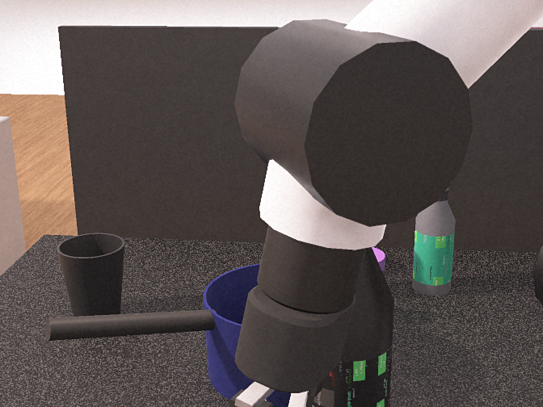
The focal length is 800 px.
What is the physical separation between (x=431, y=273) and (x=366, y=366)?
1.504ft

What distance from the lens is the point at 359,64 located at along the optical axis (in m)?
0.41

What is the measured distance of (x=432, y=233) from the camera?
1.05 m

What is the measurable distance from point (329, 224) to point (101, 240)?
25.08 inches

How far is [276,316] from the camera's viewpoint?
0.48 m

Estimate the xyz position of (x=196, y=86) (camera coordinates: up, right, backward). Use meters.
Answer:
(0.201, -0.128, -1.374)

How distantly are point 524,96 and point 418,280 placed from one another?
42.0 centimetres

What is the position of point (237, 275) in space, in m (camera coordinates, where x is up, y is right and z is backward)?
(-0.085, -0.040, -0.939)

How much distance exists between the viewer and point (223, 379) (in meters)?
0.85

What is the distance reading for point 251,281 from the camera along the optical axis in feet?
3.12

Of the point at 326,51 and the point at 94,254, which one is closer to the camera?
the point at 326,51

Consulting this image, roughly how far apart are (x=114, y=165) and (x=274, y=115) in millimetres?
1032

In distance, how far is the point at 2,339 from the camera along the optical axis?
0.98m

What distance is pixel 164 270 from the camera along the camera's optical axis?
1168 mm

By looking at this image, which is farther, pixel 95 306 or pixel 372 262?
pixel 95 306

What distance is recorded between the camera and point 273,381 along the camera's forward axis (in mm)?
494

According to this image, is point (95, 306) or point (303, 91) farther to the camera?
point (95, 306)
